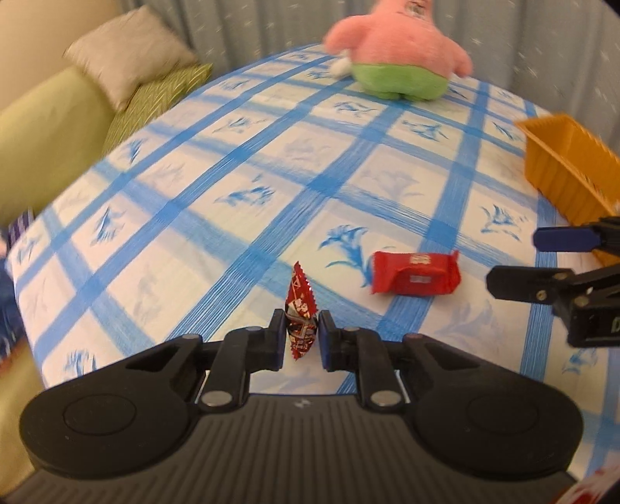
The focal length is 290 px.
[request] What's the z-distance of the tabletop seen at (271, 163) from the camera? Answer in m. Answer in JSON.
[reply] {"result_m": 0.307}
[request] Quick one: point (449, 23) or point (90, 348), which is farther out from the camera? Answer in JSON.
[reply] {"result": "point (449, 23)"}
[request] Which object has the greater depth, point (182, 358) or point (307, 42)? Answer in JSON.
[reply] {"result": "point (307, 42)"}
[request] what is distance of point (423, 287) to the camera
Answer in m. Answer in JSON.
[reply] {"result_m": 0.187}
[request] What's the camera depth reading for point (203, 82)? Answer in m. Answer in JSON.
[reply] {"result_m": 0.845}
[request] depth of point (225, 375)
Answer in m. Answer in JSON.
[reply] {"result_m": 0.070}
